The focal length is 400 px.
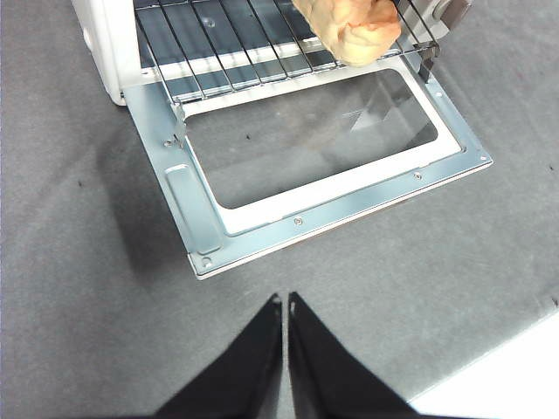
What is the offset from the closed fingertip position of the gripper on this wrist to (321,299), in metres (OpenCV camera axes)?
(0.030, 0.047, 0.194)

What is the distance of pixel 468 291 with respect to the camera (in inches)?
14.29

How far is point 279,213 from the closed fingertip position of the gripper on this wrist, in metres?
0.173

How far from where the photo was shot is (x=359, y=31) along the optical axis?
0.982ft

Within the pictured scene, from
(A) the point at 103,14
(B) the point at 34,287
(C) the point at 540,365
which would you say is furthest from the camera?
(C) the point at 540,365

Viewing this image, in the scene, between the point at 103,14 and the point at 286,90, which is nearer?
the point at 103,14

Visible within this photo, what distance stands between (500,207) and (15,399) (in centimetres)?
44.5

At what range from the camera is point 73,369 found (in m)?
0.266

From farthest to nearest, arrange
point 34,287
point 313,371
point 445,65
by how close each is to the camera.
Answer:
point 445,65
point 34,287
point 313,371

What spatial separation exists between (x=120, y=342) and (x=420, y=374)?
232 millimetres

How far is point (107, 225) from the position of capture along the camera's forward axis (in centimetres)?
30.9

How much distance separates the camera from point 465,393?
1.063ft

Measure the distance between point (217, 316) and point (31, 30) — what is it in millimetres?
312

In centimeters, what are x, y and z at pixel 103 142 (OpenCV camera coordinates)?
(-15.4, -5.7, 33.6)

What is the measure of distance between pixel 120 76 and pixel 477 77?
0.411 m

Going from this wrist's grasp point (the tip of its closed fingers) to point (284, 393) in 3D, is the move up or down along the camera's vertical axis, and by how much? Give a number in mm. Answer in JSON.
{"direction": "down", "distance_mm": 110}

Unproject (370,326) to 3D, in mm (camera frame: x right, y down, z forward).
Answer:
(70, 97, 328)

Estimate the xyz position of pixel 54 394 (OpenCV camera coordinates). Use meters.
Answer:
(-0.150, 0.120, 0.258)

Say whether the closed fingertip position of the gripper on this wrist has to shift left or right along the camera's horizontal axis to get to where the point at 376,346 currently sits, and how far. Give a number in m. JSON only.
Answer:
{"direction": "right", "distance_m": 0.073}

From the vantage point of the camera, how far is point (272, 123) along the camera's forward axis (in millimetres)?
387

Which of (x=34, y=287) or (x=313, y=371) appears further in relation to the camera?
(x=34, y=287)

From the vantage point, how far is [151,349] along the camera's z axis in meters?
0.282

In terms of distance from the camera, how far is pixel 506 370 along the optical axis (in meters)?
0.340

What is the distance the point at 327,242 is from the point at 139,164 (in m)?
0.174

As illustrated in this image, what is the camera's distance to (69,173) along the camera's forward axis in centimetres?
31.9

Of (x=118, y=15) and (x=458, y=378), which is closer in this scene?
(x=118, y=15)

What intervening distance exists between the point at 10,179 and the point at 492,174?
452 millimetres
